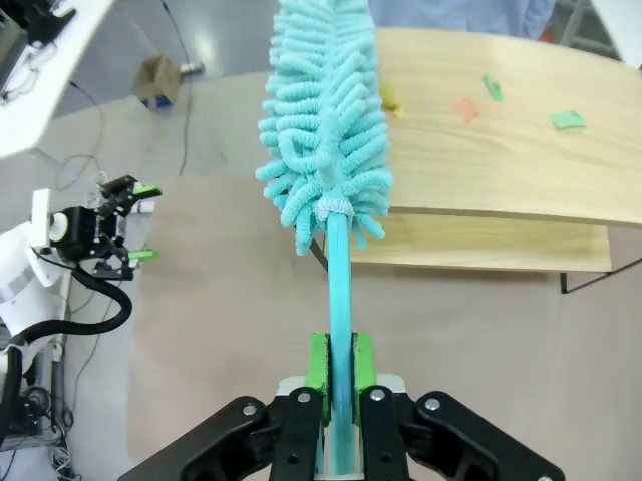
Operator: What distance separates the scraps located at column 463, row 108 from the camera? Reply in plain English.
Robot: In camera coordinates, the scraps located at column 463, row 108 has a depth of 10.5 inches.
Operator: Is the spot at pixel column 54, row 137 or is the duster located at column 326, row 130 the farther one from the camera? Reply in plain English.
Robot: Of the pair the spot at pixel column 54, row 137 and the duster located at column 326, row 130, the one farther out is the spot at pixel column 54, row 137.
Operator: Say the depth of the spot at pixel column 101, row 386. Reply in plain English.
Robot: Looking through the camera, the spot at pixel column 101, row 386 is about 42.9 inches away.
